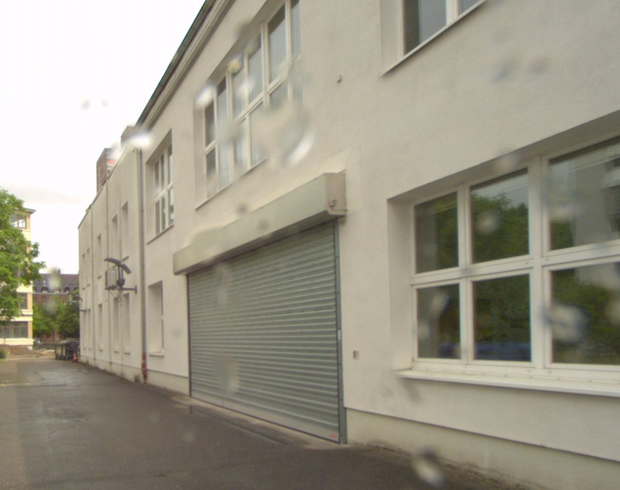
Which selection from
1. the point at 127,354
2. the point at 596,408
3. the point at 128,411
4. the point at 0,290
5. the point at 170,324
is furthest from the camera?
the point at 0,290

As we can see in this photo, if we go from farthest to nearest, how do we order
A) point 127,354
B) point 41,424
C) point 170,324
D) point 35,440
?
point 127,354
point 170,324
point 41,424
point 35,440

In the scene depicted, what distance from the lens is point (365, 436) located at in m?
6.58

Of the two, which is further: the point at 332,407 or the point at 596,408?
the point at 332,407

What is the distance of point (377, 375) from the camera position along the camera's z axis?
6498 mm

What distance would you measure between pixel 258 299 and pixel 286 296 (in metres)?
0.99

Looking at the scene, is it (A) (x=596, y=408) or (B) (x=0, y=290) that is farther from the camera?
(B) (x=0, y=290)

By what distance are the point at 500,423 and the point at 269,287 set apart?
15.3ft

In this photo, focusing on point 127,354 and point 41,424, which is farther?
point 127,354

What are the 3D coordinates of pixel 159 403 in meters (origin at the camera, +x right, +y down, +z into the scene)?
(-3.74, 3.94, 11.70)

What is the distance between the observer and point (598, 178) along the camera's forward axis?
5.43m

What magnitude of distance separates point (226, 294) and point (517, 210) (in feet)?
18.4

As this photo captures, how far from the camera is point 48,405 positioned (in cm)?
1093

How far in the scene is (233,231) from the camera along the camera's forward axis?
9.46 m

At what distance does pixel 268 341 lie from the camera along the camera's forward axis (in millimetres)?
8878

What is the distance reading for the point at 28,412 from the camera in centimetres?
987

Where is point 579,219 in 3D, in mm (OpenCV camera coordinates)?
(3050, -214, 7262)

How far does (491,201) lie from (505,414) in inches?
90.9

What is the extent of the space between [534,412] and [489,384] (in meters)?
0.77

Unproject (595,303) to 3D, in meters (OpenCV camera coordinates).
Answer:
(4.01, 0.97, 8.81)

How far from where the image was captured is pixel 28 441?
6937 millimetres

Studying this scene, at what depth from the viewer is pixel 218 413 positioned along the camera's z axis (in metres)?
10.3

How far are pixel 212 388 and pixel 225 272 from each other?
2701mm
